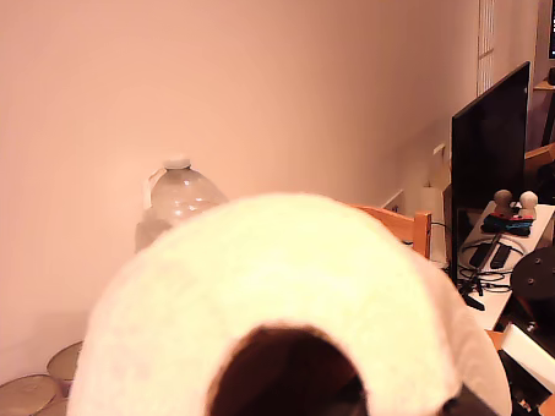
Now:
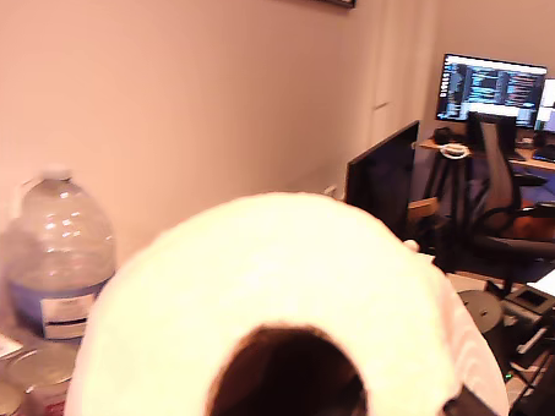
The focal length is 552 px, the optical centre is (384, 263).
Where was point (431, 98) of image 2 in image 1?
[543, 35]
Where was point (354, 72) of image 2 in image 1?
[454, 22]
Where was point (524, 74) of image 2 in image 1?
out of view
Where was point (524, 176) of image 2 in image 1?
out of view
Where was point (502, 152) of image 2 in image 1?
out of view
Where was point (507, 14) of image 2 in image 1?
out of view
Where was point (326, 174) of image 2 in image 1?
[433, 134]
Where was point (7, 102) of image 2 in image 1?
[128, 102]
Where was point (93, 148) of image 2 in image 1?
[208, 136]
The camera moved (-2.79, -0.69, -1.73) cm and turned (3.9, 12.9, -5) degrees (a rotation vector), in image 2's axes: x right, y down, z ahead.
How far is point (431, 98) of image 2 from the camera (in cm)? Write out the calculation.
In image 1: (543, 35)
Lens distortion: small
With the camera's turn undone = (543, 35) rotated by (-3.9, -12.9, 5) degrees = (429, 95)
Shift in y = 95 − 98 = -3 px, too small to triangulate
Estimated depth ≈ 343.8 cm
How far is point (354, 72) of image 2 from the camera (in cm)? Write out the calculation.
In image 1: (454, 22)
Lens distortion: small
With the camera's turn undone = (454, 22) rotated by (-3.9, -12.9, 5) degrees = (348, 68)
Shift in x = 348 − 354 = -6 px, too small to triangulate
Estimated depth ≈ 217.8 cm
